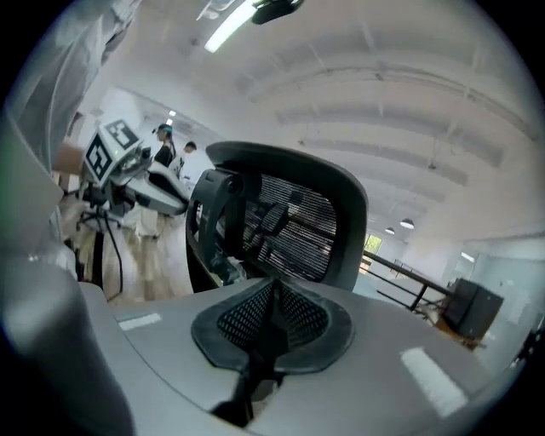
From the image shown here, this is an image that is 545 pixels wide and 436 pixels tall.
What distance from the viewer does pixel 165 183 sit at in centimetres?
19.6

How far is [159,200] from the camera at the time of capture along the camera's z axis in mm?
159

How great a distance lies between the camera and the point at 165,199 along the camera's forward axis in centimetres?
16.9
